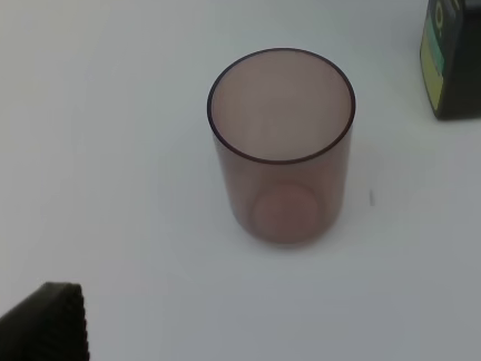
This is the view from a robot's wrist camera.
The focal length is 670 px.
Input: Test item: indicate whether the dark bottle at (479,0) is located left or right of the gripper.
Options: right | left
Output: right
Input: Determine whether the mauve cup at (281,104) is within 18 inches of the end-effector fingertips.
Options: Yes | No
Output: Yes
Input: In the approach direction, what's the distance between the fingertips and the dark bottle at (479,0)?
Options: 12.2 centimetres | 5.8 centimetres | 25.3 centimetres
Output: 25.3 centimetres
